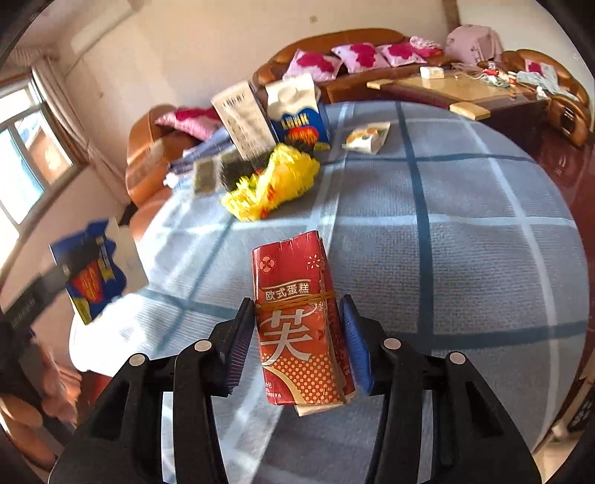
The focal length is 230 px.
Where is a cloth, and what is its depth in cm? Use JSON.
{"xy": [451, 241], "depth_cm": 15.1}
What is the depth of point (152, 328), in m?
0.19
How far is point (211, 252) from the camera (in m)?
0.24
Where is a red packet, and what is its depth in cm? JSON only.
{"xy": [304, 360], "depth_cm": 9.3}
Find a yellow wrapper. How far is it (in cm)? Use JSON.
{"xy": [288, 177], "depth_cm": 21.8}
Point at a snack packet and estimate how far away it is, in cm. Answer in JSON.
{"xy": [368, 138], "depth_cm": 24.9}
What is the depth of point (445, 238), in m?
0.15
